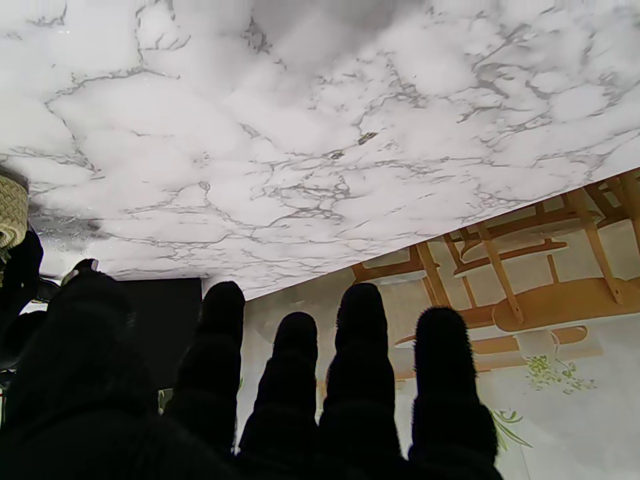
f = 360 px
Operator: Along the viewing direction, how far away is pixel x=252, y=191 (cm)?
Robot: roughly 29.5 cm
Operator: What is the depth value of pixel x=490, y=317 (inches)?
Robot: roughly 23.8 in
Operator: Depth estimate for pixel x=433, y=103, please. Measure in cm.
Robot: roughly 23.5 cm
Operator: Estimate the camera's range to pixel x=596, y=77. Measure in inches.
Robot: roughly 9.6 in
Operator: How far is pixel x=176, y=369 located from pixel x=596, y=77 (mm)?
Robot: roughly 483 mm
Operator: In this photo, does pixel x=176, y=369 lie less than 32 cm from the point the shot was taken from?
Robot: no
